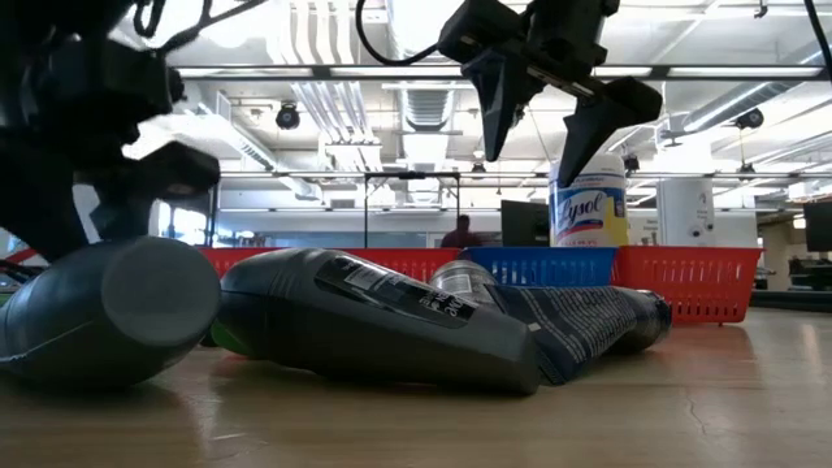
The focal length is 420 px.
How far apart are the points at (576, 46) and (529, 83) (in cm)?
8.0
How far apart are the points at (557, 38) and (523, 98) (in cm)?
10.2
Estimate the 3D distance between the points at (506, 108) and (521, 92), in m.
0.112
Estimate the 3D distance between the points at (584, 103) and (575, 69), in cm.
4.5
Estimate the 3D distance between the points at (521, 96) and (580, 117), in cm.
7.0
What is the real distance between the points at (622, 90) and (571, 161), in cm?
7.4
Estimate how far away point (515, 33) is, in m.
0.292
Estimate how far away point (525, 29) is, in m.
0.356
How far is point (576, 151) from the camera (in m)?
0.348
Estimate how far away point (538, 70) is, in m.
0.332
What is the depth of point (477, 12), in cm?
28.2
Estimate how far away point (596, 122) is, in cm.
34.1
